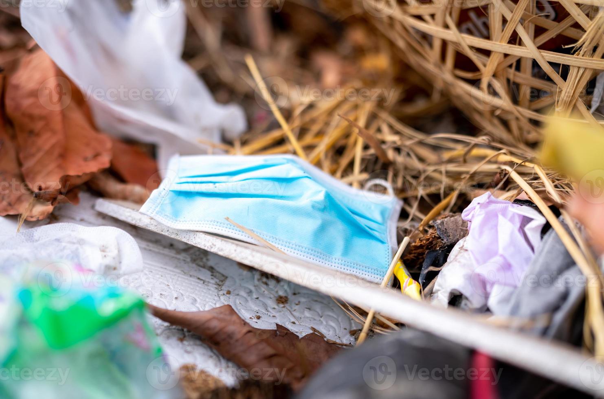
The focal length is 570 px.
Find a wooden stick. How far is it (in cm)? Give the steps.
Pixel: (383, 286)
Edges: (357, 343), (406, 237)
Size in pixels = √((406 - 357)² + (343 - 237)²) = 117 px
Physical size ≈ 7.9 cm
Distance from the camera = focal length × physical size / size in pixels = 570 × 7.9 / 117 = 38.5 cm
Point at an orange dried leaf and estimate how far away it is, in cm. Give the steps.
Pixel: (256, 343)
Edges: (149, 306), (323, 362)
Size in pixels = √((323 - 149)² + (362 - 306)²) = 183 px
Physical size ≈ 11.4 cm
Distance from the camera = focal length × physical size / size in pixels = 570 × 11.4 / 183 = 35.5 cm
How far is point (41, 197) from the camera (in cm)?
41.8
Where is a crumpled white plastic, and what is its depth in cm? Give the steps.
Pixel: (490, 254)
Edges: (445, 306), (522, 206)
Size in pixels = √((522 - 445)² + (306 - 206)²) = 126 px
Physical size ≈ 7.7 cm
Distance from the camera = focal length × physical size / size in pixels = 570 × 7.7 / 126 = 34.8 cm
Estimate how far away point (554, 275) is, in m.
0.319
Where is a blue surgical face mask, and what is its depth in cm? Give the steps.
Pixel: (280, 209)
Edges: (162, 182), (394, 236)
Size in pixels = √((394 - 162)² + (236 - 182)²) = 238 px
Physical size ≈ 17.1 cm
Distance from the camera = focal length × physical size / size in pixels = 570 × 17.1 / 238 = 41.0 cm
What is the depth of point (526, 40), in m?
0.394
